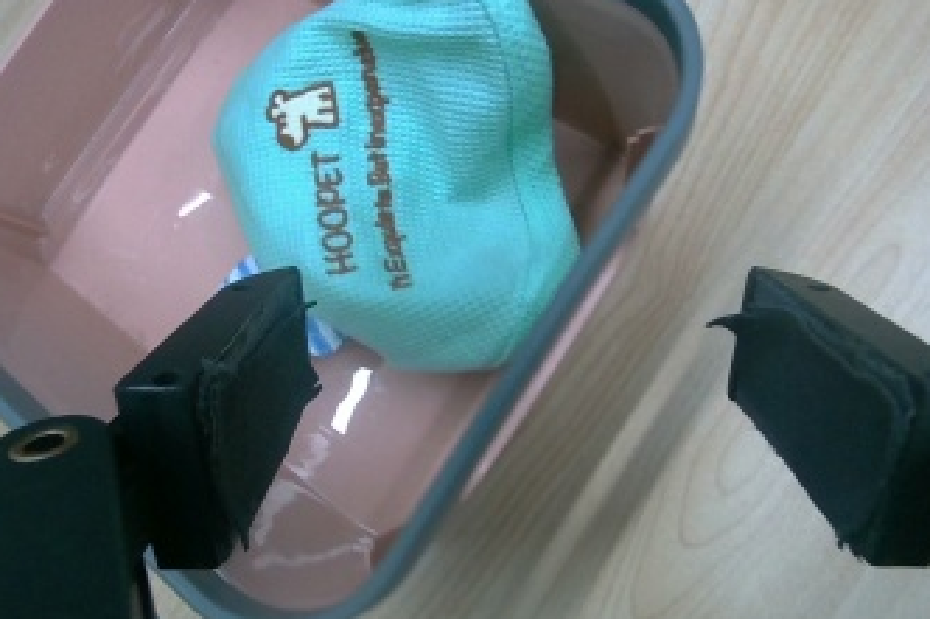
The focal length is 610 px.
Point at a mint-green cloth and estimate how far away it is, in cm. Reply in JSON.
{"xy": [410, 175], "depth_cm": 18.0}
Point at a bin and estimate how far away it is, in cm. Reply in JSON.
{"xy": [54, 242], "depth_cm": 28.6}
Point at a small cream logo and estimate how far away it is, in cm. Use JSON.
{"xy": [301, 113], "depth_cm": 18.2}
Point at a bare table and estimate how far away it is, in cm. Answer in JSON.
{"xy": [866, 147], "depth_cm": 21.7}
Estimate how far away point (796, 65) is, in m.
0.228
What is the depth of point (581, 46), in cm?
19.2
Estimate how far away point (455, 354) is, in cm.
19.6
